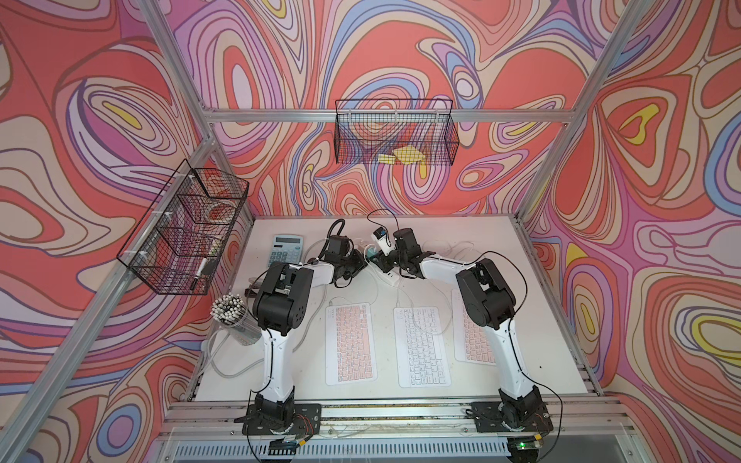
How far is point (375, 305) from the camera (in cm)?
96.5
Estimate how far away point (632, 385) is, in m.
0.735
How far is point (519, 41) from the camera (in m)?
0.785
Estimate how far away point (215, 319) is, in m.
0.743
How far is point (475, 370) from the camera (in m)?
0.839
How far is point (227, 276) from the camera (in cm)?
108.6
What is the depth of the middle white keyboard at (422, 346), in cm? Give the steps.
Edges: (419, 306), (424, 387)
Real span ≈ 24.3 cm
Span in pixels = √((424 − 419)² + (387 − 306)²) = 81 px
Focal length ≈ 280 px
Distance = focal length × real span ÷ span in pixels = 280 × 24.3 ÷ 81 = 84.0 cm
